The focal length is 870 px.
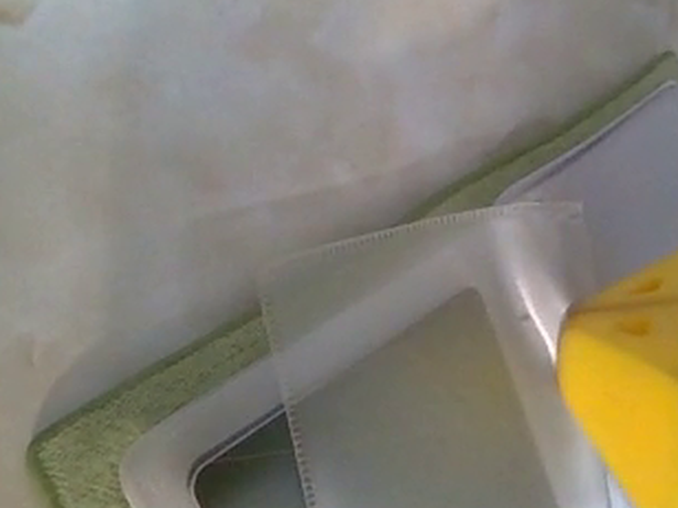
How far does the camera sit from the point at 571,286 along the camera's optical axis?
15.8 centimetres

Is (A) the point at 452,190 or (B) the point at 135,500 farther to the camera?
(A) the point at 452,190

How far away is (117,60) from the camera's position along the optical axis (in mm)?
116

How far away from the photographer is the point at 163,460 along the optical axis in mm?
115

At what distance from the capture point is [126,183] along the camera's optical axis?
116 millimetres

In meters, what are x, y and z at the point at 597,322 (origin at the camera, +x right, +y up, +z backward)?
(0.040, -0.010, -0.129)

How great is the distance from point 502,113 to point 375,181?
34 millimetres

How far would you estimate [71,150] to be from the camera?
112 mm

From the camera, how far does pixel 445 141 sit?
15.0cm

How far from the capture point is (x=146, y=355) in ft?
0.381

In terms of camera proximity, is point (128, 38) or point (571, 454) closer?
point (128, 38)

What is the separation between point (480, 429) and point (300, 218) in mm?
45

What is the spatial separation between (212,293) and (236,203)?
0.013 metres

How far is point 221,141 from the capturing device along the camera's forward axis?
12.4 cm

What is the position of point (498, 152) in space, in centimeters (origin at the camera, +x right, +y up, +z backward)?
(3.0, 1.9, -15.8)

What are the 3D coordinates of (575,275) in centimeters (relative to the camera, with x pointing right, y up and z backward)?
(4.5, -0.4, -16.1)

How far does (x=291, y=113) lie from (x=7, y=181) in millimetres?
42

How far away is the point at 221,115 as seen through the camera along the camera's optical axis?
4.91 inches

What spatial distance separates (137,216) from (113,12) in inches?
1.04

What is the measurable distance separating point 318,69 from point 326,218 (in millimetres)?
23

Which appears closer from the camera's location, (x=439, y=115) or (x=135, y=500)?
(x=135, y=500)
